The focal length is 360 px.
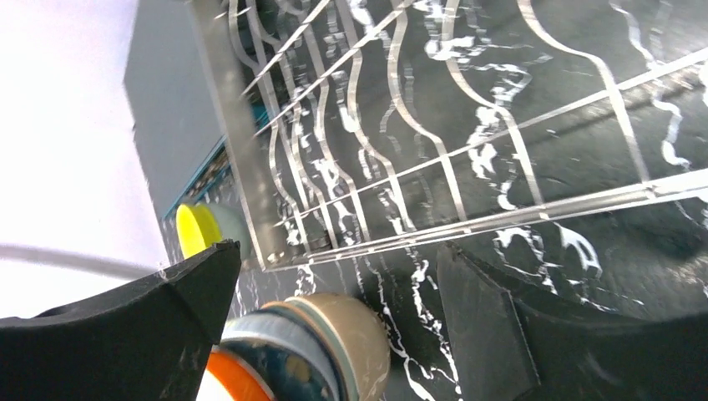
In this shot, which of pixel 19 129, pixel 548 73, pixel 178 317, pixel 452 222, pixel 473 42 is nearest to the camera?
pixel 178 317

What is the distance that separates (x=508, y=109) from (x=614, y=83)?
5.1 centimetres

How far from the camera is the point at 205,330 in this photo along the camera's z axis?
0.11 m

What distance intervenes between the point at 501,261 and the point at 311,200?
203 mm

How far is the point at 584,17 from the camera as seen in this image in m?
0.17

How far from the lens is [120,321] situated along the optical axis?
73 mm

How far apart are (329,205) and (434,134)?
0.455 feet

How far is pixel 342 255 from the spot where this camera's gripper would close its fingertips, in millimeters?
201

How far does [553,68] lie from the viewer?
0.18 metres

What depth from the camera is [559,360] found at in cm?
6.1

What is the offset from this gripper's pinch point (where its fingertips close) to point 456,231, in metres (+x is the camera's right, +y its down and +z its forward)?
(0.077, 0.001, 0.097)

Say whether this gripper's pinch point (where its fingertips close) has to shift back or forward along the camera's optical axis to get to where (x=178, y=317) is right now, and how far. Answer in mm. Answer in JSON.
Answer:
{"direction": "back", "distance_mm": 53}

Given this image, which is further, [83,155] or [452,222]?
[83,155]

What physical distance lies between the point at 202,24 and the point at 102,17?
0.42m

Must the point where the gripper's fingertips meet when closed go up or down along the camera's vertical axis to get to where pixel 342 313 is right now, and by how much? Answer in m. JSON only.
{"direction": "down", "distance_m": 0.068}

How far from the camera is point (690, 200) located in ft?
0.50

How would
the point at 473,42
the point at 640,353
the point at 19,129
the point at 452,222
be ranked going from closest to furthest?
the point at 640,353, the point at 473,42, the point at 452,222, the point at 19,129

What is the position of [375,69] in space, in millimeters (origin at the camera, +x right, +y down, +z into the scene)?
(16, -101, 273)

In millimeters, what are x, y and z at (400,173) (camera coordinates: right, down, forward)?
(34, -23, 274)

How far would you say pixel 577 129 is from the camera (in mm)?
180

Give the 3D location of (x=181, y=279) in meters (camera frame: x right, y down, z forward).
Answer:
(-0.047, 0.020, 0.098)

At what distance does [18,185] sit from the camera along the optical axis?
2.522 feet

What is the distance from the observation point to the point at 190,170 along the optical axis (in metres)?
0.50

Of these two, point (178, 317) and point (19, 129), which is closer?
point (178, 317)

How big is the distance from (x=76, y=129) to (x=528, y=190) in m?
1.01

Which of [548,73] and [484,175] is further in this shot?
[484,175]

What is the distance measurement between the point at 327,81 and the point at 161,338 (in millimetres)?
270
